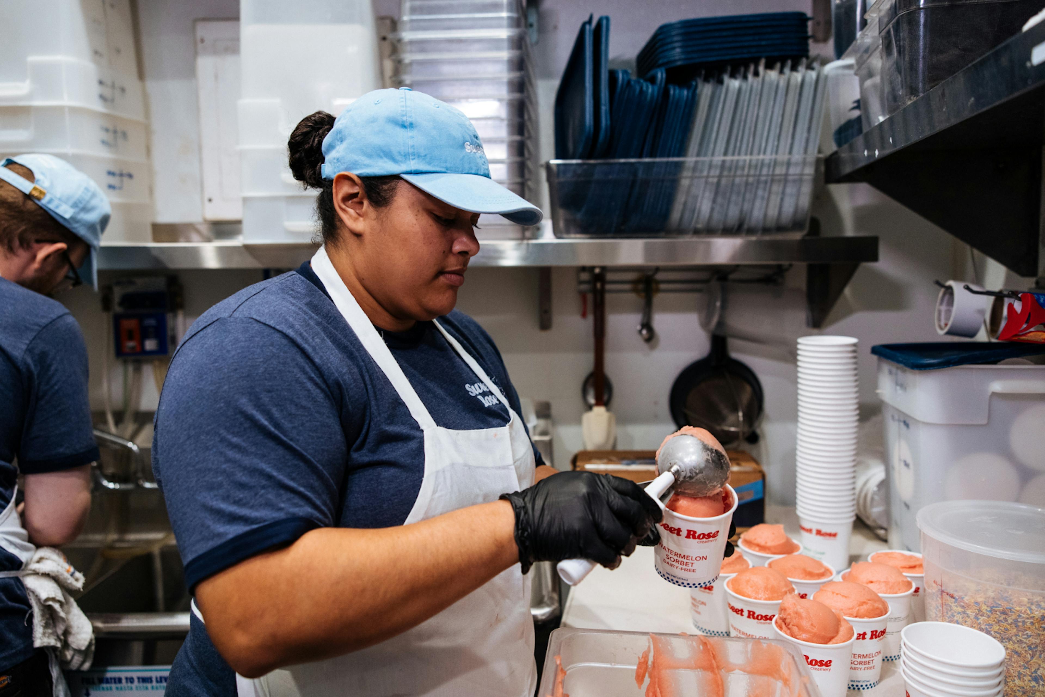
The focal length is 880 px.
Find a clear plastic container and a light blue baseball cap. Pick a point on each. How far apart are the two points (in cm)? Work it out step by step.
Clear plastic container: pixel (680, 195), depth ≈ 160.1 cm
Light blue baseball cap: pixel (420, 152), depth ≈ 99.0 cm
Difference in the image plane ≈ 40.7 cm
Depth difference = 160.1 − 99.0 = 61.1 cm
Total distance = √(difference in the image plane² + depth difference²) = √(40.7² + 61.1²) = 73.4 cm
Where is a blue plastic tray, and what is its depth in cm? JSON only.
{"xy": [576, 100], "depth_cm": 161.7}
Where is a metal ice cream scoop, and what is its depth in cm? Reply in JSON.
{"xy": [675, 471], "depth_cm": 99.8}
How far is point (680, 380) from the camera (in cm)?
189.7
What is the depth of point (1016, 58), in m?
0.914
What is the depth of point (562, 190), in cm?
161.1
